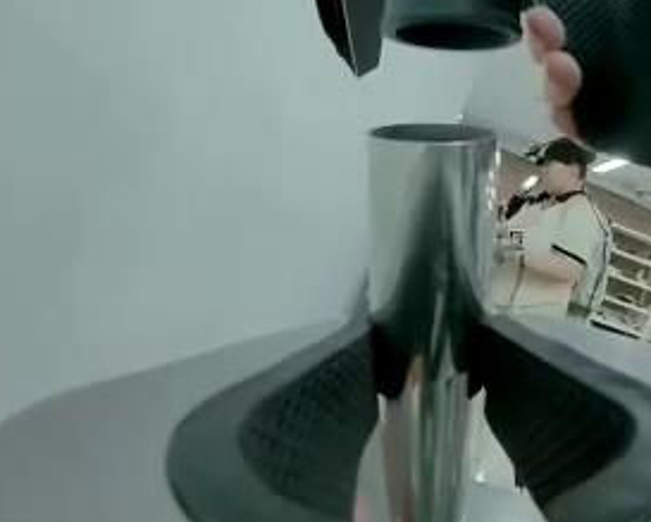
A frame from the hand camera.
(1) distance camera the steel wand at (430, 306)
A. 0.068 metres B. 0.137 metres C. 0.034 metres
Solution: A
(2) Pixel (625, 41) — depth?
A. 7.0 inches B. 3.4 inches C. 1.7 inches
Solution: B
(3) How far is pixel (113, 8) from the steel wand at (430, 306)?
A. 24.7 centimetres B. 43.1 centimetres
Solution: A
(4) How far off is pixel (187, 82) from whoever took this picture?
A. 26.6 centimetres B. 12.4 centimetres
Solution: A
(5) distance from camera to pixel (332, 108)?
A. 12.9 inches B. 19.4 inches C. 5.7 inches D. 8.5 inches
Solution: B
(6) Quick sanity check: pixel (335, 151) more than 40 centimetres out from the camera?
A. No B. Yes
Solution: B
